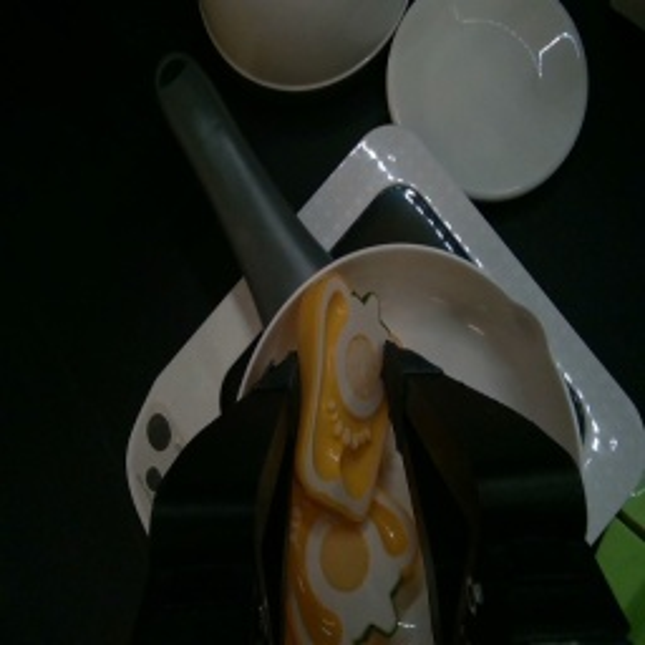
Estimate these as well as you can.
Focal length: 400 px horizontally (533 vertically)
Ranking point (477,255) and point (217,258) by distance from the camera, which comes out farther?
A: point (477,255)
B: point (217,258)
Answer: B: point (217,258)
